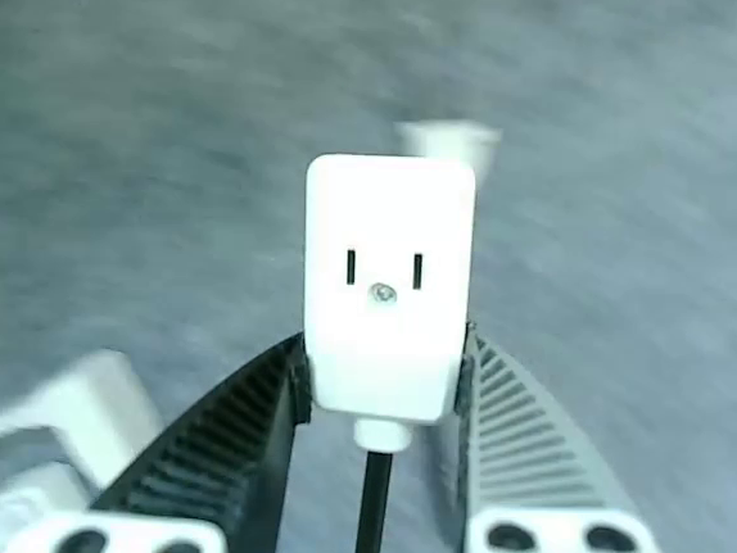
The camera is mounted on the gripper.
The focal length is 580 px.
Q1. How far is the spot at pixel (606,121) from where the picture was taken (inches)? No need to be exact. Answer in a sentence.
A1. The spot at pixel (606,121) is at a depth of 7 in.

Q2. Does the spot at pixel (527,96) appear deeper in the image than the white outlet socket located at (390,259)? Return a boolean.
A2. True

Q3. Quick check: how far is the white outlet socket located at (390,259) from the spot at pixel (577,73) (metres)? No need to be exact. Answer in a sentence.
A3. From the white outlet socket located at (390,259) to the spot at pixel (577,73) it is 0.10 m.

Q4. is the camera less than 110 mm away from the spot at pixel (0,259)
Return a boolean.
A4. False

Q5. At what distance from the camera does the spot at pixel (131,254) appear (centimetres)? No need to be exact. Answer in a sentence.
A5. The spot at pixel (131,254) sits 21 cm from the camera.

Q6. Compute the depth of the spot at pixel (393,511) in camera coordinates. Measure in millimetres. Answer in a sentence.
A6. In this image, the depth of the spot at pixel (393,511) is roughly 229 mm.

